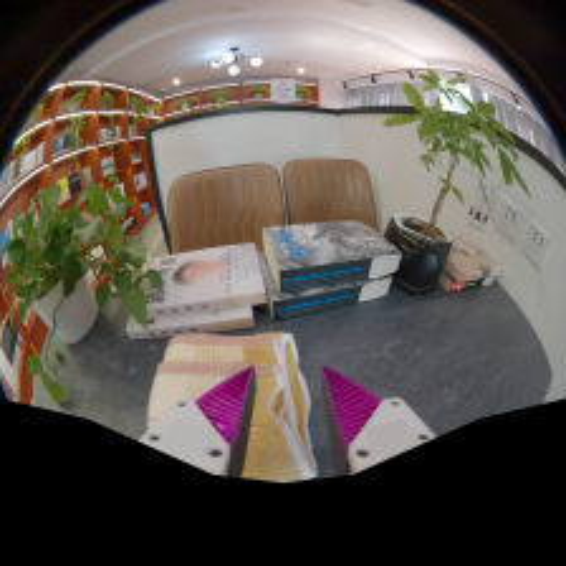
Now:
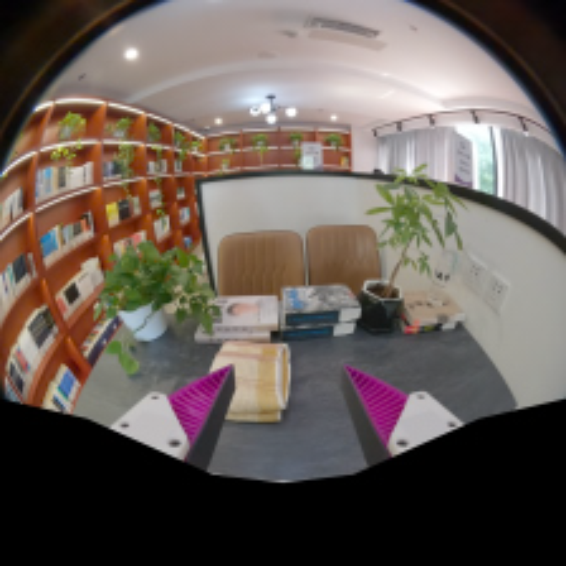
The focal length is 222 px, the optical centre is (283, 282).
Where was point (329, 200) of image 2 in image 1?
[305, 138]
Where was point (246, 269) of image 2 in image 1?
[205, 217]
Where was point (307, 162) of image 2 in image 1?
[277, 97]
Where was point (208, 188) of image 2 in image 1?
[159, 134]
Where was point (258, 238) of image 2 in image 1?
[220, 175]
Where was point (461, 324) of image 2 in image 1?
[496, 280]
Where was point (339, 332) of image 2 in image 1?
[368, 296]
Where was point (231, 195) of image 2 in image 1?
[186, 139]
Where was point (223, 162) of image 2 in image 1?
hidden
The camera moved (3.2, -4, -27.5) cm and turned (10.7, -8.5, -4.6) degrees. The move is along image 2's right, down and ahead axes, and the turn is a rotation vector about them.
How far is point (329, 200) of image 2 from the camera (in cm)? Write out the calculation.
Match in image 1: (305, 138)
Lens distortion: too large to triangulate
Depth by eye ~ 152.2 cm
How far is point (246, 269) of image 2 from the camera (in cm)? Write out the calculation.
Match in image 1: (205, 217)
Lens distortion: too large to triangulate
Depth by eye ~ 106.2 cm
